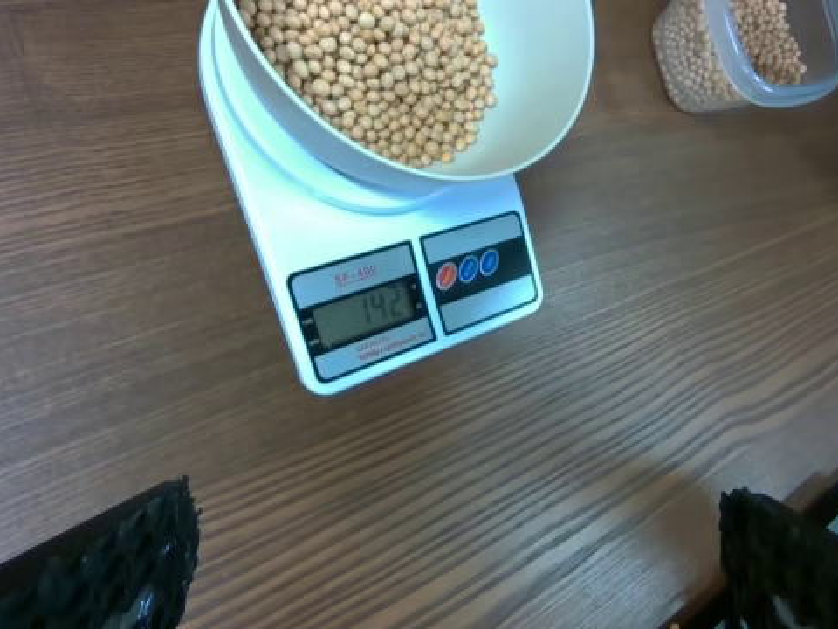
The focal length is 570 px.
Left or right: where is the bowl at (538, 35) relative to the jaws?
Easy: right.
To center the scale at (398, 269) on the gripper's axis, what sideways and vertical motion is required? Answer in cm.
Move the gripper 3.8 centimeters left and 3.6 centimeters down.
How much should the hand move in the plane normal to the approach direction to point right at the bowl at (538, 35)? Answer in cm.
The in-plane displacement from the gripper axis to the bowl at (538, 35) amounts to 3.3 centimeters right and 7.4 centimeters up.
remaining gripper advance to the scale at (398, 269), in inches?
8.0 inches.
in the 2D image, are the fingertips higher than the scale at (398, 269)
No.
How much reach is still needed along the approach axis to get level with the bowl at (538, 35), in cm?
Approx. 24.8 centimeters.
